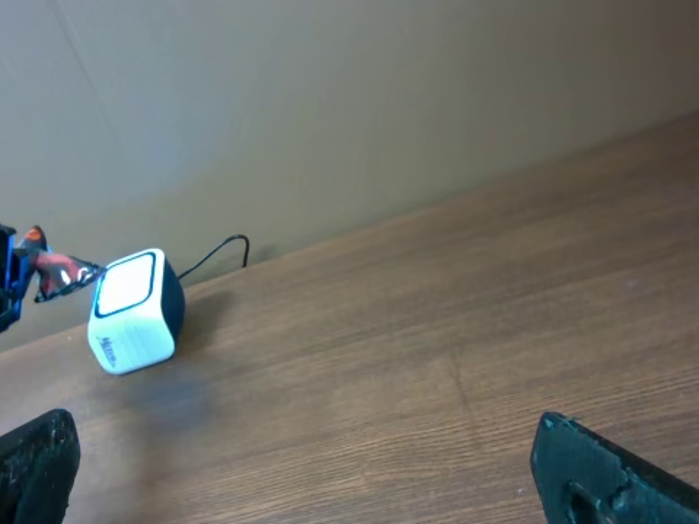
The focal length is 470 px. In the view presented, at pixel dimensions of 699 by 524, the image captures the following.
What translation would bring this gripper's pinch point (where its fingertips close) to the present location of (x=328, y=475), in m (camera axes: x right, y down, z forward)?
(-0.005, 0.104, 0.212)

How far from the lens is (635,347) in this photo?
1.066 ft

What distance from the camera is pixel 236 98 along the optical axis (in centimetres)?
55.6

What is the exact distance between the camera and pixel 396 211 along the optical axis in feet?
2.108

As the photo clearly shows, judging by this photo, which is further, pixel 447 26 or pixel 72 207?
pixel 72 207

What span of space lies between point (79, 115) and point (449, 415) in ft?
1.762

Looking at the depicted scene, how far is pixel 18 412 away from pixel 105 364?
121mm

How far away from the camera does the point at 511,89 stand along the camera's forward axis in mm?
579

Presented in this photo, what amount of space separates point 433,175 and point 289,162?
18.6 centimetres

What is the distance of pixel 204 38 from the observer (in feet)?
1.718

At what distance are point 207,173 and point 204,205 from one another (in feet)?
0.146

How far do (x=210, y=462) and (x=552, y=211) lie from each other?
40.6 cm

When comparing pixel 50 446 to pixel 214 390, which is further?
pixel 214 390

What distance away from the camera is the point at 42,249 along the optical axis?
1.524ft

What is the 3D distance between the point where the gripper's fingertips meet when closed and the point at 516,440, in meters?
0.234

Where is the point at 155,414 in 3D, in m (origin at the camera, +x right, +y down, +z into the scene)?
(-0.178, 0.139, 0.416)

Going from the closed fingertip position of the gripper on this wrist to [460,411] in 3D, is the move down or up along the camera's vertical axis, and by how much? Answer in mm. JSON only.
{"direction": "down", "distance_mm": 64}

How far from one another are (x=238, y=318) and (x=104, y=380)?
161 mm

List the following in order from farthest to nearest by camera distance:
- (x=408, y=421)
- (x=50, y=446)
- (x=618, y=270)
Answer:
(x=618, y=270), (x=408, y=421), (x=50, y=446)

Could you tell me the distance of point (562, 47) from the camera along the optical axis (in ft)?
1.844

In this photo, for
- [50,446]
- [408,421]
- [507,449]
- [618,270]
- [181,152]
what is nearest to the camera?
[50,446]

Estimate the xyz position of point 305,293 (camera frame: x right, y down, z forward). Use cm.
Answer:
(-5.1, 3.5, 52.3)

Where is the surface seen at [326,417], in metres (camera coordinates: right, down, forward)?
(-0.018, 0.115, 0.352)

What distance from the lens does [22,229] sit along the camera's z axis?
0.606 metres

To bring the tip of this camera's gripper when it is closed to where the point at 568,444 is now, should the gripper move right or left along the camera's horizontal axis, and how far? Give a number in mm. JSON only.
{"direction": "right", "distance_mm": 47}

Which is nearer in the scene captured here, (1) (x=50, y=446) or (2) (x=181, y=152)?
(1) (x=50, y=446)

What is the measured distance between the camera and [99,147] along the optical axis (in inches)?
22.36
